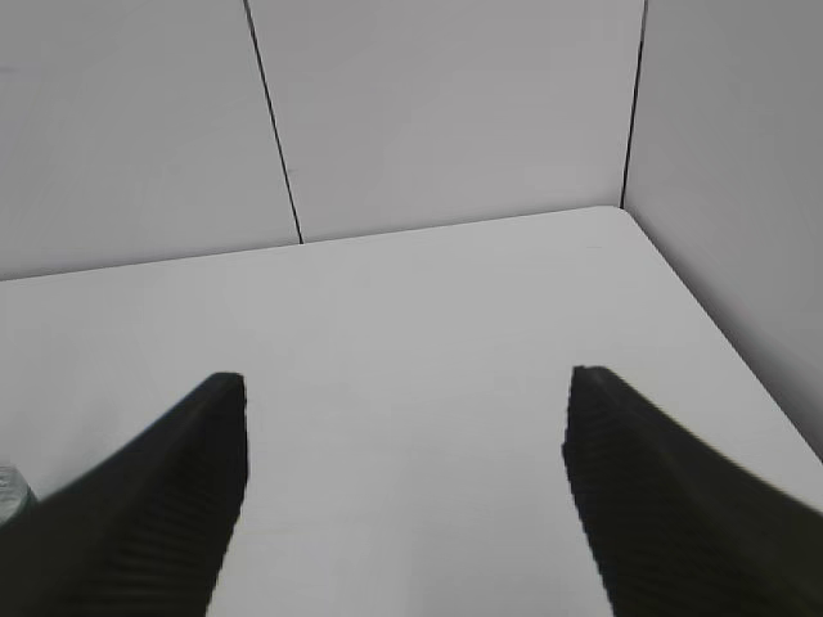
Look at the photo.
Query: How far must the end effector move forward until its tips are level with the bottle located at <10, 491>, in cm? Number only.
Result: 19.7
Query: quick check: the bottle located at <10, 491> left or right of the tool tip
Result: left
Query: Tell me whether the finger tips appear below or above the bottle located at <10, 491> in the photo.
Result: above
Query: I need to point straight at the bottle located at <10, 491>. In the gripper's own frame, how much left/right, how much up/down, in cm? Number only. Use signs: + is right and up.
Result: (-23.1, -19.2)
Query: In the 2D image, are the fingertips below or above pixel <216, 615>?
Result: above
